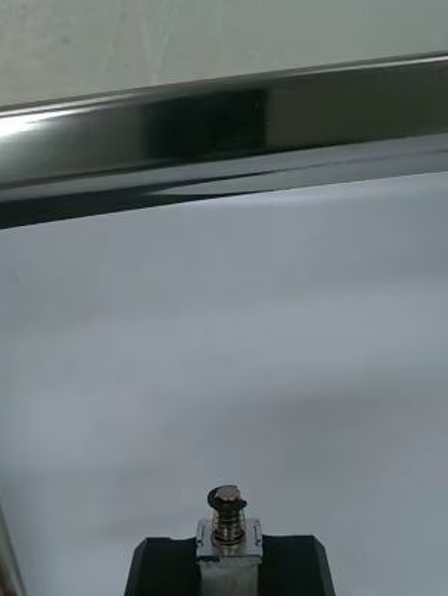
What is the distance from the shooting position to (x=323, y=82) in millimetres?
83

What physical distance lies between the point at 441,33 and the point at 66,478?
13.0 centimetres

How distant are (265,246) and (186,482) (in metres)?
0.063

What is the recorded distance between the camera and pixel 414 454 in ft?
0.467

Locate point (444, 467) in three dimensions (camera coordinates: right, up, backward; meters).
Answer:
(0.057, -0.043, -0.144)

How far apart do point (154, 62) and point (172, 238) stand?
0.035m

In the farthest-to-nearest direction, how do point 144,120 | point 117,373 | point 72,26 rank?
point 117,373 → point 72,26 → point 144,120

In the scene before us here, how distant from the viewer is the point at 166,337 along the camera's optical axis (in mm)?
128

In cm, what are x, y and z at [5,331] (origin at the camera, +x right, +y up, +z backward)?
(-4.8, -0.7, -12.6)

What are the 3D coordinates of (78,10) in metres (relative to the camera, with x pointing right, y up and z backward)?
(-0.028, 0.055, -0.107)

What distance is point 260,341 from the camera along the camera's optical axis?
0.130m

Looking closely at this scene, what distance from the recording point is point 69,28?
0.354 feet

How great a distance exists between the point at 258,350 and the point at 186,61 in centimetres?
6.4

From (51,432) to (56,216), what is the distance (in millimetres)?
52

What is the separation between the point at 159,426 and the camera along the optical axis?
0.136 metres

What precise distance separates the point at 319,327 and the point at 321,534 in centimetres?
6.0

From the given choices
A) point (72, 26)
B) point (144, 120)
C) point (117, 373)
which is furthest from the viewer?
point (117, 373)

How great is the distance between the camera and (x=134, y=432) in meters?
0.136

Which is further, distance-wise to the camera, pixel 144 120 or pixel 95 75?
pixel 95 75

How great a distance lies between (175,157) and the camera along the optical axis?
0.086 m

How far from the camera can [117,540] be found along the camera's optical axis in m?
0.146

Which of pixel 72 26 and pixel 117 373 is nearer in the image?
pixel 72 26

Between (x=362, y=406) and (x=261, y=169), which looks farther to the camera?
(x=362, y=406)
